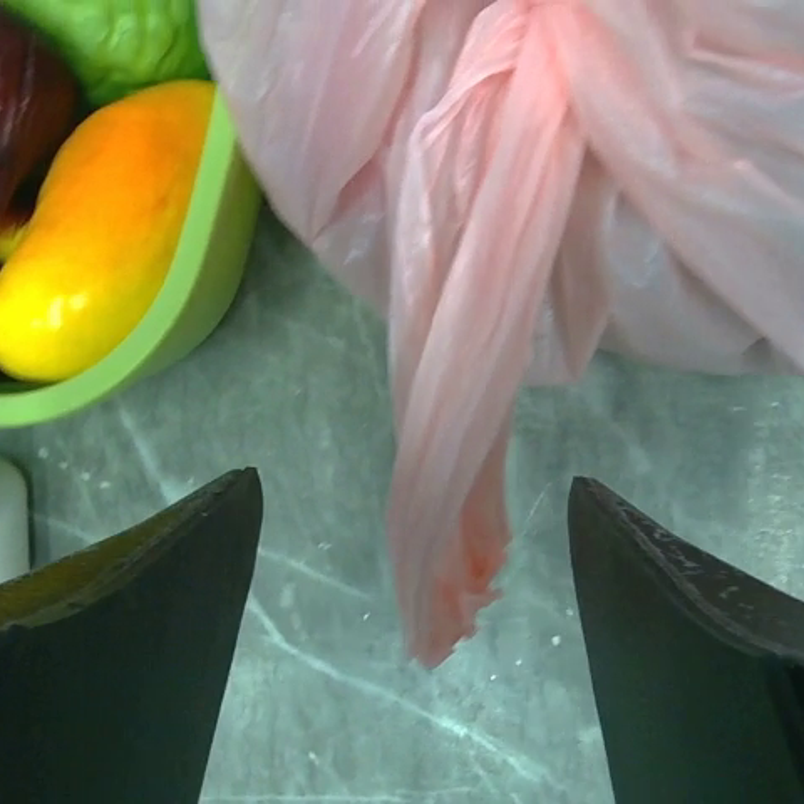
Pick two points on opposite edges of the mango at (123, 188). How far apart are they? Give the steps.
Physical size ≈ 10.7 cm
Endpoints: (30, 381), (176, 80)
Size in pixels = √((176 − 30)² + (381 − 80)²) = 335 px
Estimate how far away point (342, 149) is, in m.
0.18
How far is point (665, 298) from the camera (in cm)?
17.7
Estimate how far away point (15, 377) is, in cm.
23.0
